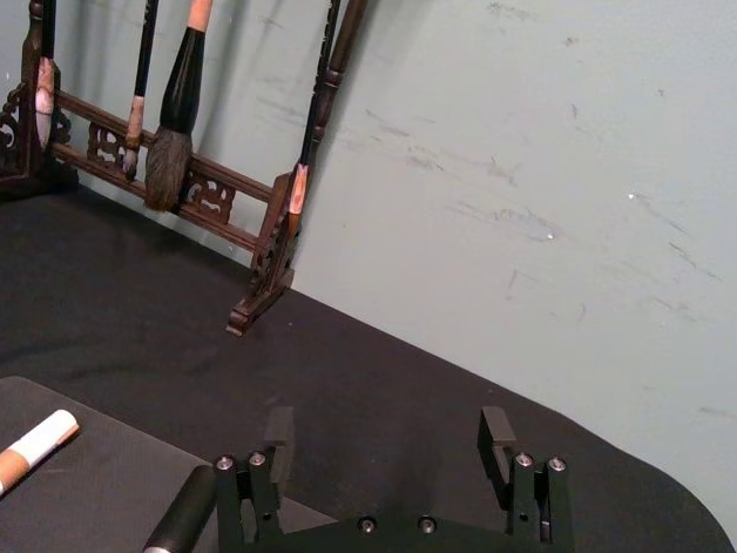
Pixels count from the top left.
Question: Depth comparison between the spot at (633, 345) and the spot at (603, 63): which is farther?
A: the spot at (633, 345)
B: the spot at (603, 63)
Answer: A: the spot at (633, 345)

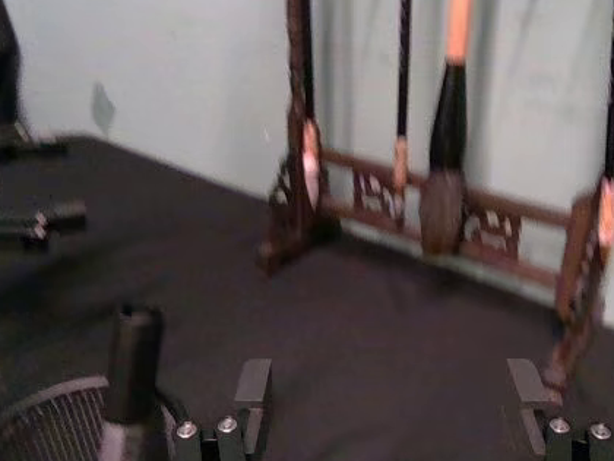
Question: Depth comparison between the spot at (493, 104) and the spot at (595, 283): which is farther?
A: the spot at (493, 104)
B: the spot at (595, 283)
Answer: A: the spot at (493, 104)

